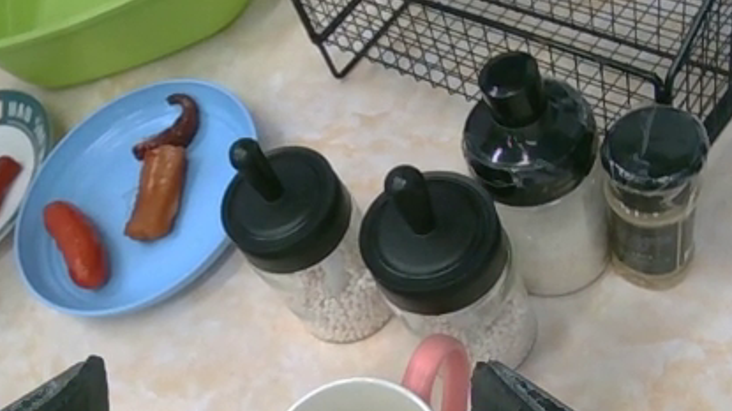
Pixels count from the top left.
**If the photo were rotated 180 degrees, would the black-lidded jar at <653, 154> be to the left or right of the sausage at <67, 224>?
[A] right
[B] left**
B

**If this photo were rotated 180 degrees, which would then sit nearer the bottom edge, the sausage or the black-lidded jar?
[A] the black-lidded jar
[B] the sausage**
A

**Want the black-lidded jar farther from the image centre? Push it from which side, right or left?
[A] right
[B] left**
B

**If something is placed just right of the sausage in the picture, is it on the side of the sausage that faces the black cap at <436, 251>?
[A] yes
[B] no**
A

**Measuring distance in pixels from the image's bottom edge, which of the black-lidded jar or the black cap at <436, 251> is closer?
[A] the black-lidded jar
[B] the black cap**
B

